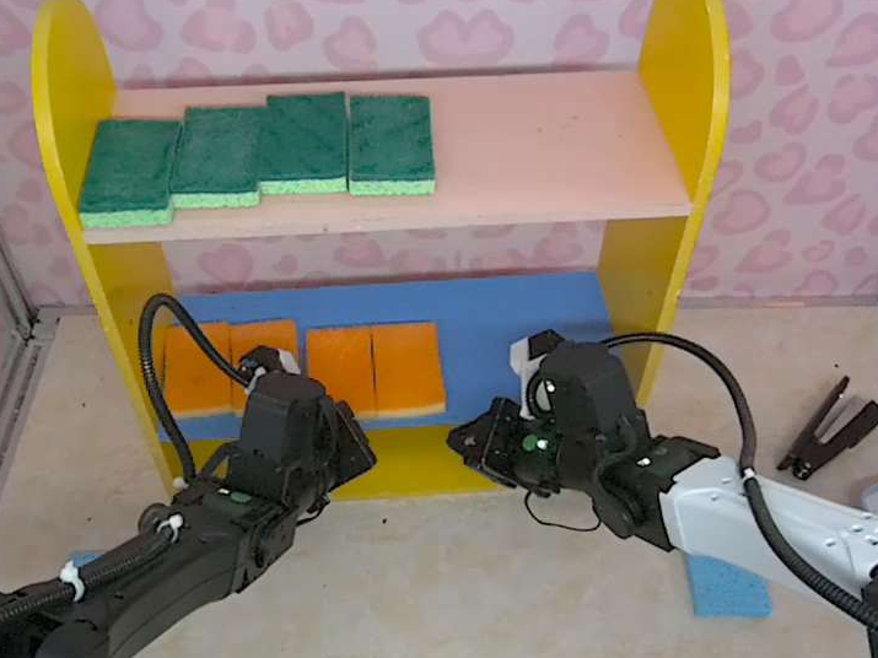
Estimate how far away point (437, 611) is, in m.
0.96
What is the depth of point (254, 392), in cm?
70.7
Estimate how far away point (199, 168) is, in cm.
74.3
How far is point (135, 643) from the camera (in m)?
0.56
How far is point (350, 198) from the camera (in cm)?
74.6
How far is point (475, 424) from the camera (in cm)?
87.5
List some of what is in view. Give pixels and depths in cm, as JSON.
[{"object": "black clip tool", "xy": [812, 451], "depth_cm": 105.0}]
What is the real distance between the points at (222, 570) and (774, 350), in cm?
84.3
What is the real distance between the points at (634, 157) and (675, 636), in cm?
48.1
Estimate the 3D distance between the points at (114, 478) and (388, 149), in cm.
54.2
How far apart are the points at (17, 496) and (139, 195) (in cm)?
50.1
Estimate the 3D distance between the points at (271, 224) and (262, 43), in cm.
35.3
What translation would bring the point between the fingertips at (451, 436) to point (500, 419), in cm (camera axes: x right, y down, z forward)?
3.9, -2.1, -10.2
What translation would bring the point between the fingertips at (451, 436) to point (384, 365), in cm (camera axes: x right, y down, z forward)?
-6.7, -7.2, 5.7
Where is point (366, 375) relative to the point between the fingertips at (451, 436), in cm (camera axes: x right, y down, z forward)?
-8.6, -6.1, 4.7
